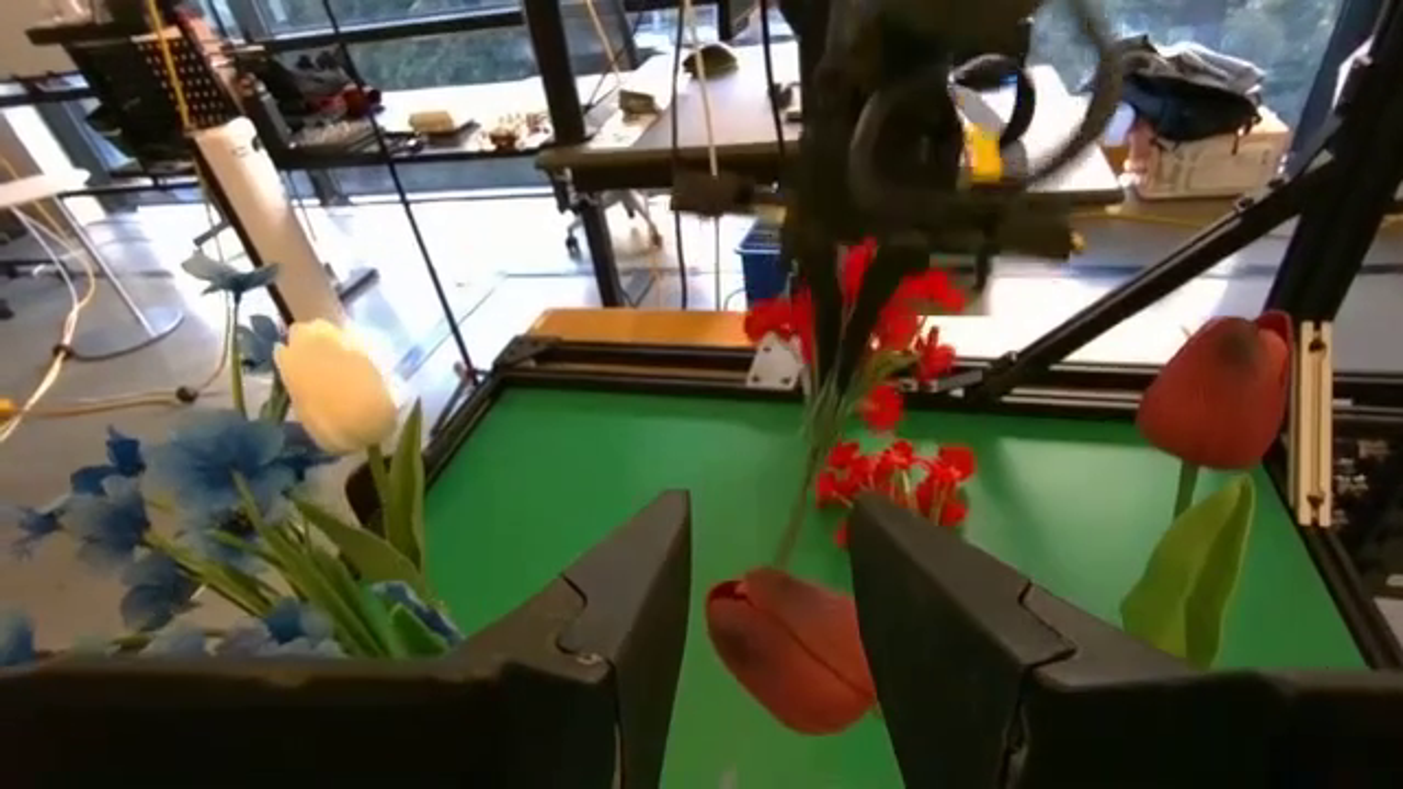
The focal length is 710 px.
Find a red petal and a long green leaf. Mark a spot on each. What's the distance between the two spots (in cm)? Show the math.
Red petal: pixel (1211, 415), depth ≈ 20.4 cm
Long green leaf: pixel (1176, 603), depth ≈ 21.3 cm
Gap in the image plane ≈ 5.7 cm
Depth gap = 21.3 - 20.4 = 0.9 cm
Total distance = √(gap in the image plane² + depth gap²) = √(5.7² + 0.9²) = 5.8 cm
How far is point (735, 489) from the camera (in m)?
0.64
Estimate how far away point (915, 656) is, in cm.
7.9
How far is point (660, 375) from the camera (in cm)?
77.3
